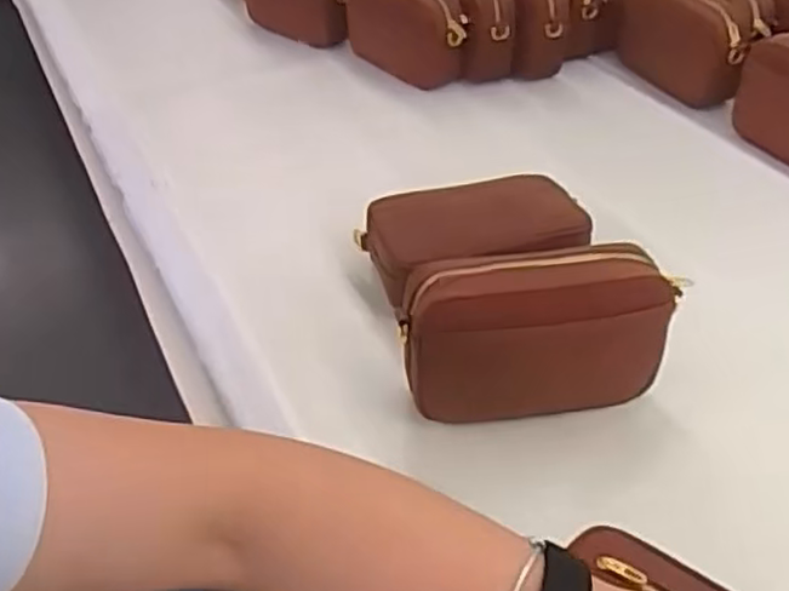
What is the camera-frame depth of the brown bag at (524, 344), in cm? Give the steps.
Opposite edges: (399, 322), (684, 294)
Real span parallel to the image plane ≈ 21.6 cm
Apparent span = √((684 − 399)² + (322 − 294)²) = 286 px
Focal length ≈ 830 px
Depth = focal length × real span / apparent span = 830 × 21.6 / 286 = 62.7 cm
